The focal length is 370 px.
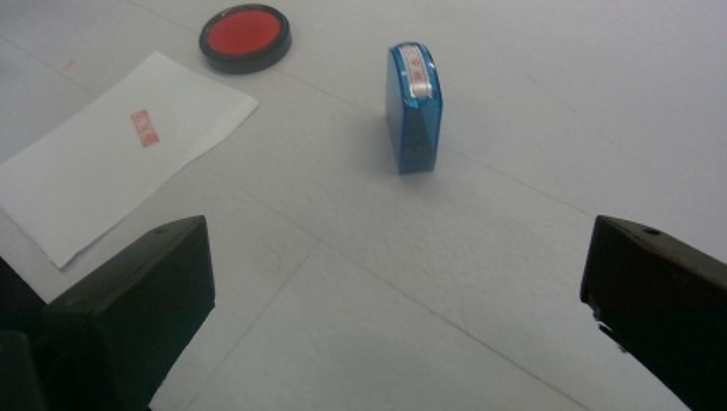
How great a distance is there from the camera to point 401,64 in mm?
184

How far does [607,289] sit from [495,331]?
9.8 cm

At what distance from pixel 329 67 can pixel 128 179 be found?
154 mm

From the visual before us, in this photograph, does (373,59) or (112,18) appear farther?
(112,18)

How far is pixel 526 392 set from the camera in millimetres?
160

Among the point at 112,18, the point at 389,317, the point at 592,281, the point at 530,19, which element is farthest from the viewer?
the point at 112,18

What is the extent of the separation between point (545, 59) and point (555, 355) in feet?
0.664

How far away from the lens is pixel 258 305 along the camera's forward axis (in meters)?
0.187

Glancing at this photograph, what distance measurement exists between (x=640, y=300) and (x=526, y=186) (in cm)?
14.5

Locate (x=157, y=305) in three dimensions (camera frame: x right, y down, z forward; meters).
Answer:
(-0.038, 0.018, 0.068)

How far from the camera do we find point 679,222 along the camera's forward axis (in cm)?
19.6

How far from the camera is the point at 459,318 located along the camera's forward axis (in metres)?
0.178

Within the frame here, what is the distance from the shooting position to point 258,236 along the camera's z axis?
206 mm

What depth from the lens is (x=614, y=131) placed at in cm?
22.9

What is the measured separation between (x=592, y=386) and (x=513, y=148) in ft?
0.429

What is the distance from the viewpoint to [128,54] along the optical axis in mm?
296

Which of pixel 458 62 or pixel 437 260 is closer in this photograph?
pixel 437 260

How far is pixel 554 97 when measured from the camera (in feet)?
0.808

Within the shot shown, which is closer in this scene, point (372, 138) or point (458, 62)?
point (372, 138)

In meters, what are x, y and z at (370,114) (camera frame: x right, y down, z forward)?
(0.004, -0.060, 0.247)

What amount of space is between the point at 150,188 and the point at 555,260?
235mm

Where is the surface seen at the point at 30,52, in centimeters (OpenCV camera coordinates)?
(-27.4, -12.6, 30.4)

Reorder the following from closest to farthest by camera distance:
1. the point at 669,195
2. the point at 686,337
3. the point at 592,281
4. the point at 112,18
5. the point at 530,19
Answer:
the point at 686,337 → the point at 592,281 → the point at 669,195 → the point at 530,19 → the point at 112,18
